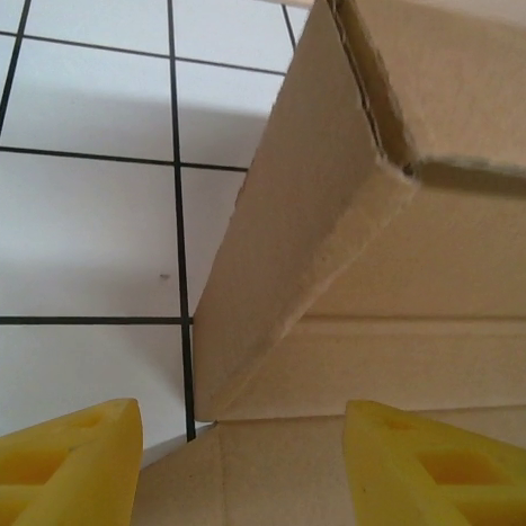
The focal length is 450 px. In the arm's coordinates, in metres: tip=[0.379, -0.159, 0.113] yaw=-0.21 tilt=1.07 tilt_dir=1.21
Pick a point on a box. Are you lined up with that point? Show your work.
Box: pixel (477, 122)
Going straight down, the gripper lands at: (172, 484)
Gap right in the image ≈ 0.024 m
Gap up in the image ≈ 0.035 m
Image right, in the arm's axes = (cos(yaw), sin(yaw)) = (cos(-0.21), sin(-0.21)) = (0.978, -0.208)
Image up, in the arm's axes = (-sin(yaw), cos(yaw)) = (0.208, 0.978)
Move = gap right × image right + gap up × image up = 0.024 × (0.978, -0.208) + 0.035 × (0.208, 0.978) = (0.031, 0.029) m
Goal = tip + move = (0.379, -0.159) + (0.031, 0.029) = (0.410, -0.130) m
Length of the move = √(0.031² + 0.029²) = 0.042 m
Lined up (within 0.02 m)? 0.042 ≥ 0.02, so no
